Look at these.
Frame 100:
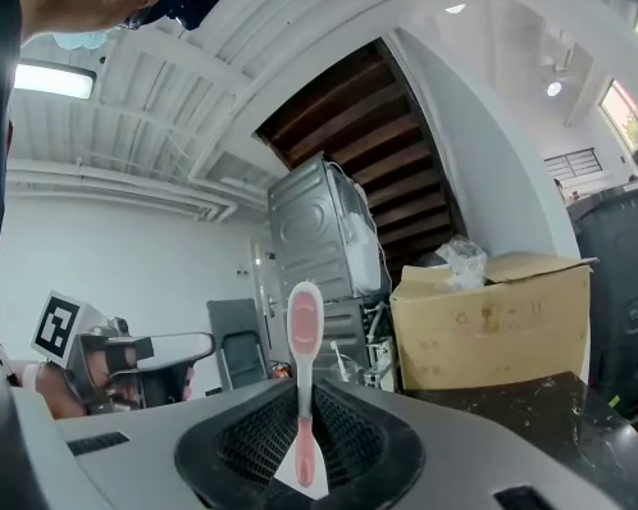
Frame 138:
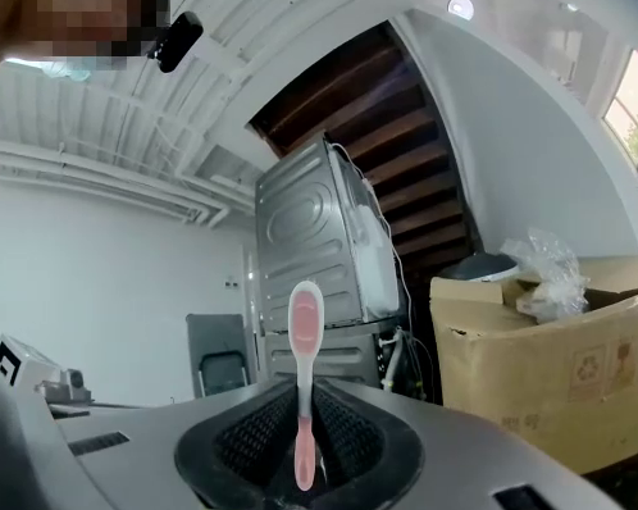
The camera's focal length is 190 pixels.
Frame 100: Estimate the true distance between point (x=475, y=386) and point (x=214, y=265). 8.4 feet
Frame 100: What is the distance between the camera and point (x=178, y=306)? 5.7 feet
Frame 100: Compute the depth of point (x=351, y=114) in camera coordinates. 4.7 feet
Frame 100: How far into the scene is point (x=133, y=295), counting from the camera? 4.7 feet
